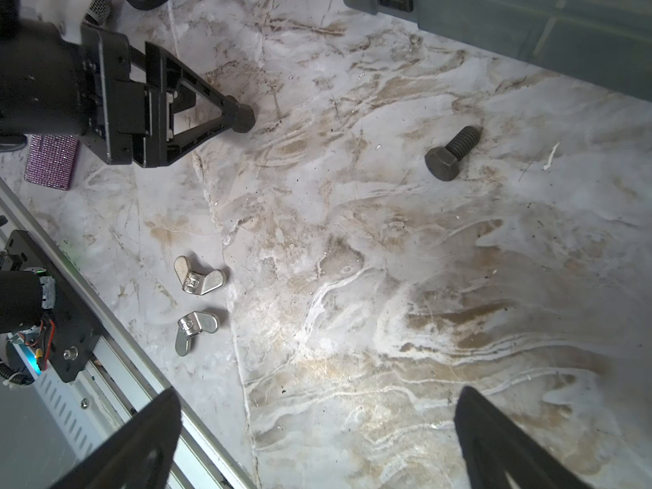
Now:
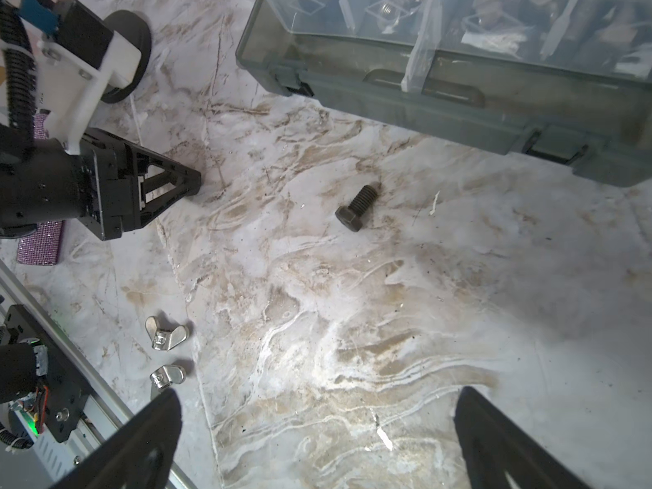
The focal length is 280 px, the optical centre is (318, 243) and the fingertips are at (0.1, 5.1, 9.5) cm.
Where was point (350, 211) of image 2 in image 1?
[449, 153]
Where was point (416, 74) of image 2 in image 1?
out of view
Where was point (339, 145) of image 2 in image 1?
[432, 79]
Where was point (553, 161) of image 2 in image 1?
out of view
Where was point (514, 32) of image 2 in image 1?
out of view
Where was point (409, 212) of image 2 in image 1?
[516, 164]
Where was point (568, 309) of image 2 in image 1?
out of view
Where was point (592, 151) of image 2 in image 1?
out of view
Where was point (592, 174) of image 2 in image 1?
out of view
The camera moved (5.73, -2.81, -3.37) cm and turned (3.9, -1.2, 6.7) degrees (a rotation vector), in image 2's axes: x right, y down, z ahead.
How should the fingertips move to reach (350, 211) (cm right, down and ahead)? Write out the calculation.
Match in image 1: (449, 153)
Lens distortion: small
With the camera's turn undone = (449, 153) rotated by (-3.9, 1.2, -6.7) degrees = (443, 158)
Disparity in x = 443 - 350 = 93 px
Pixels from centre = 443 - 318 = 125 px
Depth = (focal length * move right - pixels from centre * move ahead) / disparity = (280 * 5.73 - 125 * (-3.37)) / 93 = (1604.4 - (-421.25)) / 93 = 2025.65 / 93 = 21.8 cm
Right of the camera ~ 2.5 cm
Down from the camera ~ -2.3 cm
From the fingertips = (right, down, depth) - fingertips = (2.5, -2.3, 21.8) - (0.1, 5.1, 9.5) = (2.4, -7.4, 12.3) cm
Would the fingertips close on that exact spot? no
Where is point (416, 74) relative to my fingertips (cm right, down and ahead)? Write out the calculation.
Match in image 1: out of view, so can't triangulate
Depth by eye ~ 18.8 cm
Right of the camera ~ 6.6 cm
Down from the camera ~ -10.5 cm
From the fingertips = (right, down, depth) - fingertips = (6.6, -10.5, 18.8) - (0.1, 5.1, 9.5) = (6.5, -15.6, 9.3) cm
Would the fingertips close on that exact spot? no
